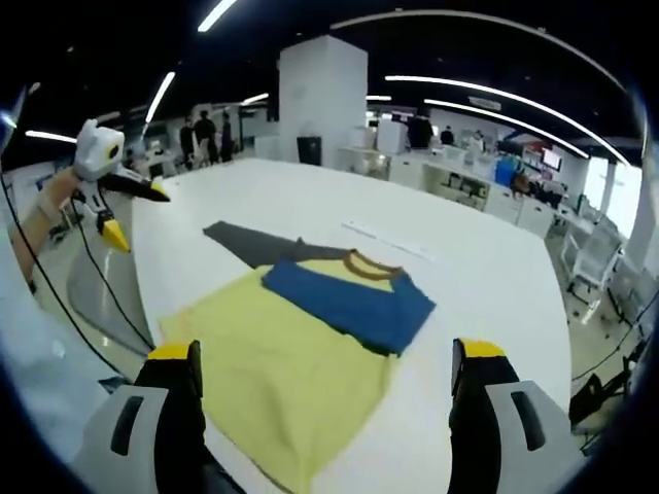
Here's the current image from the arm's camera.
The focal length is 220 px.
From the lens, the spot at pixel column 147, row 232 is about 61.7 centimeters away.
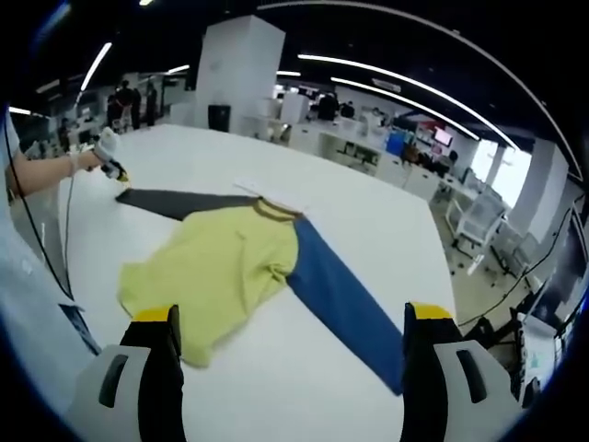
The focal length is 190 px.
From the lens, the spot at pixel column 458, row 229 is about 134.5 centimeters away.
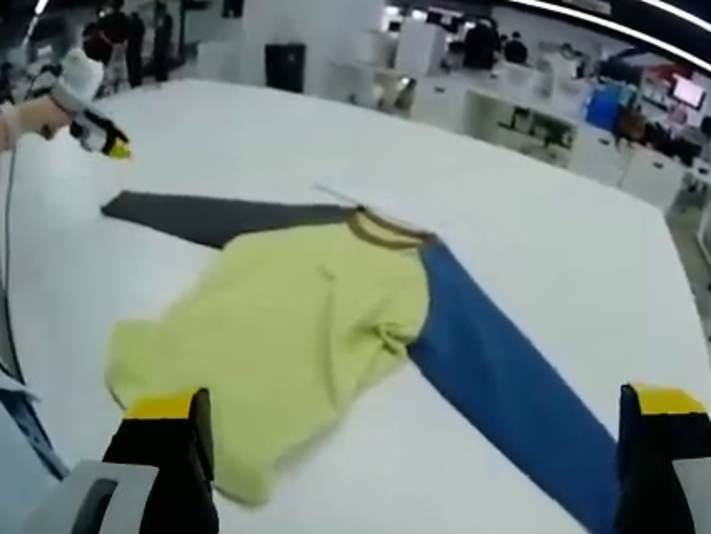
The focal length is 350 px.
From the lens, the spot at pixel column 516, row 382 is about 31.2 centimeters away.
